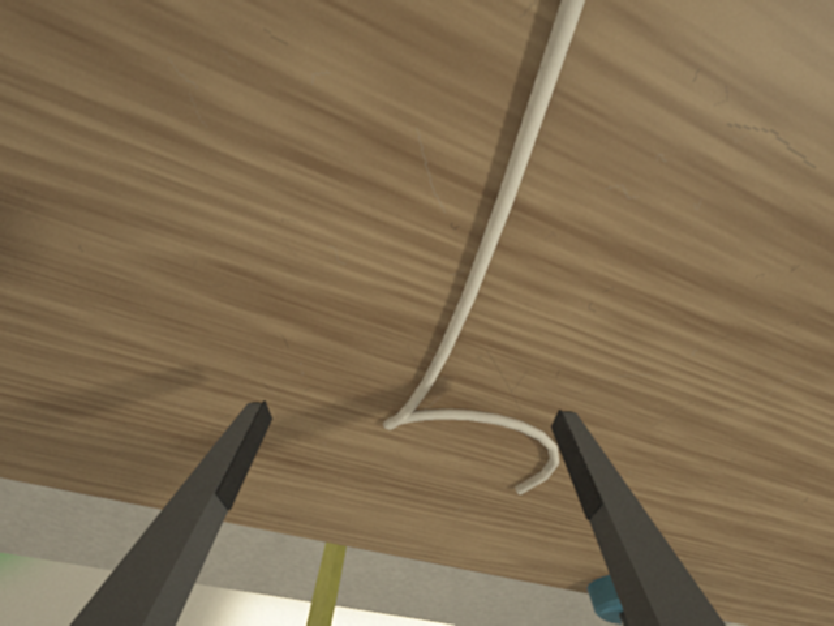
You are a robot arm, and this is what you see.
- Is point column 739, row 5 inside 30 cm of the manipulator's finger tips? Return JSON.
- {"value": true}
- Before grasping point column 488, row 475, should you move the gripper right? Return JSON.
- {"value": true}
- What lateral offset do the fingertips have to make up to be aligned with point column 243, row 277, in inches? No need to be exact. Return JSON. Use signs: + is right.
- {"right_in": -3}
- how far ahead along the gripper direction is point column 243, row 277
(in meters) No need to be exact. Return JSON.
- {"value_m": 0.04}
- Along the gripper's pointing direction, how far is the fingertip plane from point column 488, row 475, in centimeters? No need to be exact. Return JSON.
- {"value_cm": 3}
